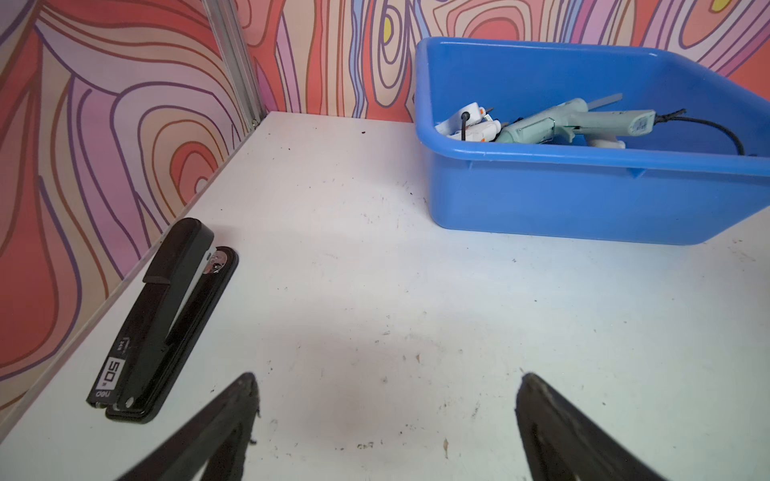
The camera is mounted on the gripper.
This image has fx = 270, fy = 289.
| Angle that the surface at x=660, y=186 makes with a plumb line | 11° |
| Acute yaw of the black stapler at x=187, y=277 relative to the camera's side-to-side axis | 84° |
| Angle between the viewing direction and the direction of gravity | 41° |
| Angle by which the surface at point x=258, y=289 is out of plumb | 90° |
